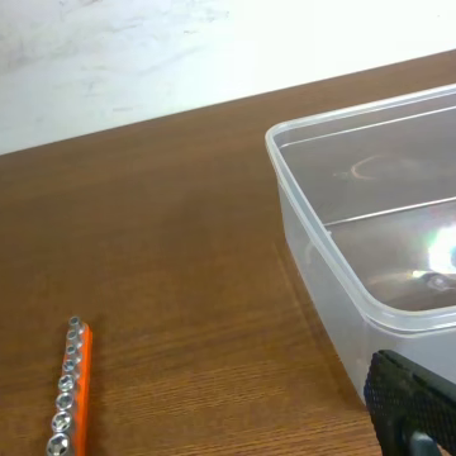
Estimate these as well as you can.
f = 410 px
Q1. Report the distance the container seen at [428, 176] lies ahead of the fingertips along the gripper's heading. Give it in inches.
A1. Approx. 9.5in.

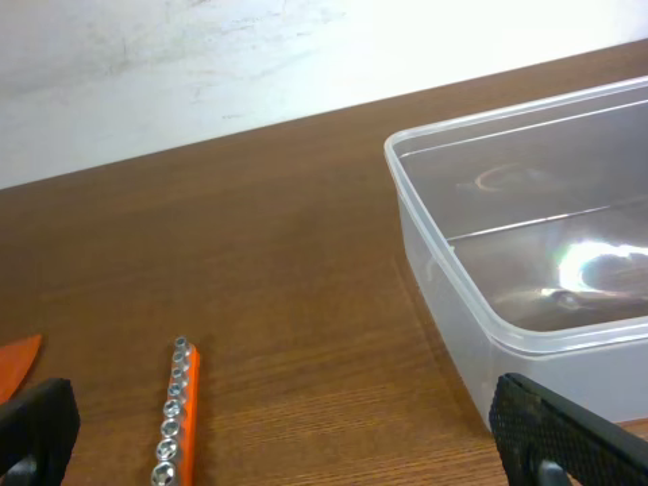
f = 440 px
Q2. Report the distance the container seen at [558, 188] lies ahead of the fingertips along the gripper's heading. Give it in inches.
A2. Approx. 9.5in.

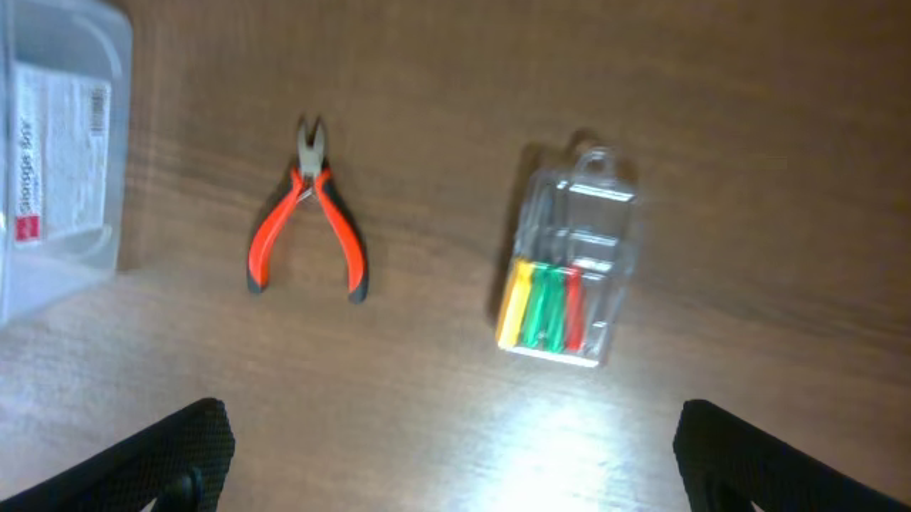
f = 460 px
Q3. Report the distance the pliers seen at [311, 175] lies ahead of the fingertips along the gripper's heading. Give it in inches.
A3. Approx. 7.8in.

